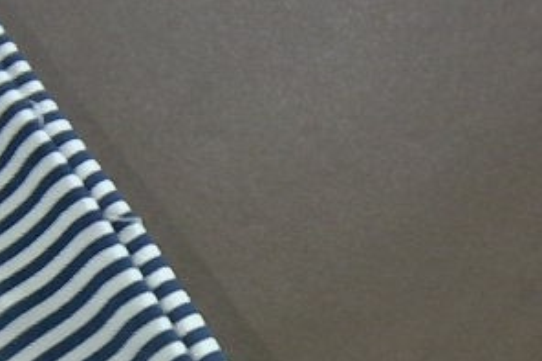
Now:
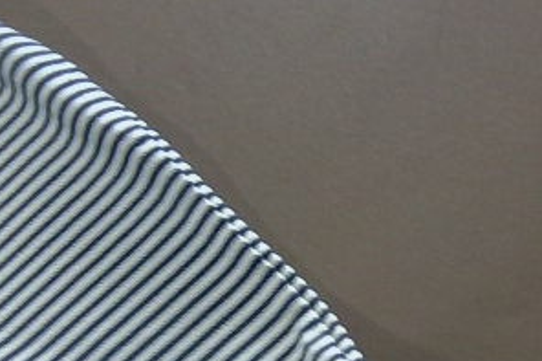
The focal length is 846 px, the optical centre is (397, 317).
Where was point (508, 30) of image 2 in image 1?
out of view
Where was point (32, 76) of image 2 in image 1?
out of view
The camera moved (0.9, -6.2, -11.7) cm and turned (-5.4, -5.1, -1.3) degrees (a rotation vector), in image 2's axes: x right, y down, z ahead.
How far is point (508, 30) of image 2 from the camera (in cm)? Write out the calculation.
In image 1: out of view, so can't triangulate
Estimated depth ≈ 30.5 cm
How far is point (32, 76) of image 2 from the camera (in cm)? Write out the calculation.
In image 1: out of view, so can't triangulate
Estimated depth ≈ 29.4 cm
